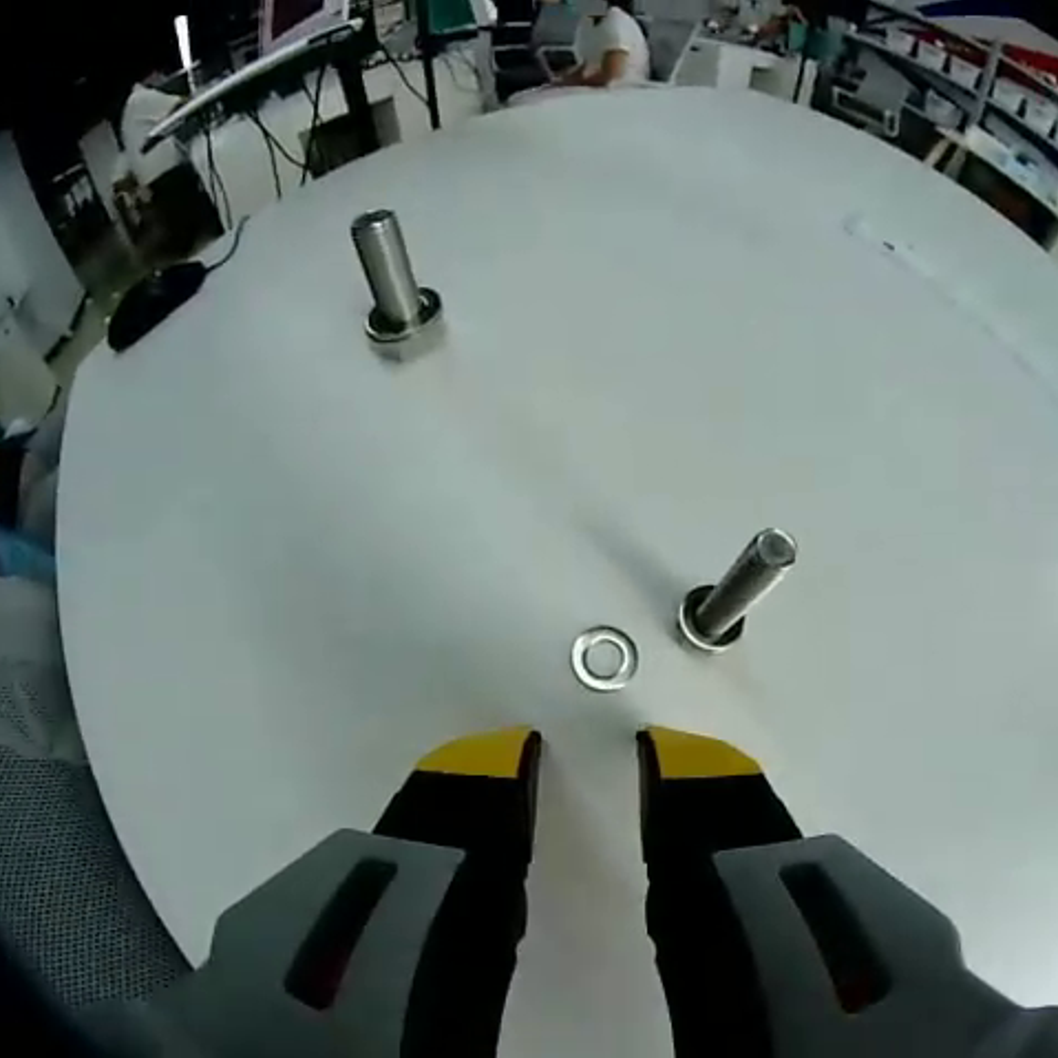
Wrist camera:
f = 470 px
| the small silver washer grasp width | 2 centimetres |
